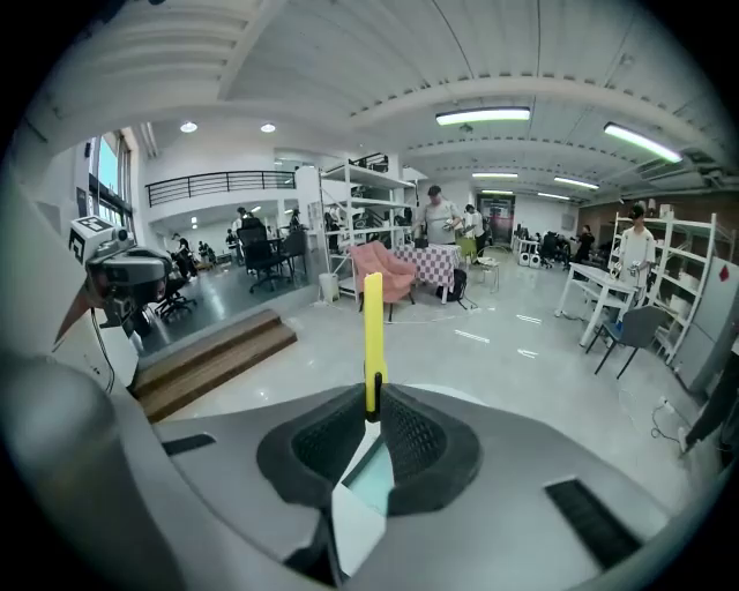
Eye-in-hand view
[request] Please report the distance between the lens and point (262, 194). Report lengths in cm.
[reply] 732.3 centimetres
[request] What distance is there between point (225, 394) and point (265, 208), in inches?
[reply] 417.1 inches
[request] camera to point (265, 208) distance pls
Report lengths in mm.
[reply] 8296 millimetres
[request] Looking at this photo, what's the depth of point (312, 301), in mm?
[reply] 2981 millimetres
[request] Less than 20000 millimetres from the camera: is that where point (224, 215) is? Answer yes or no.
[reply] yes
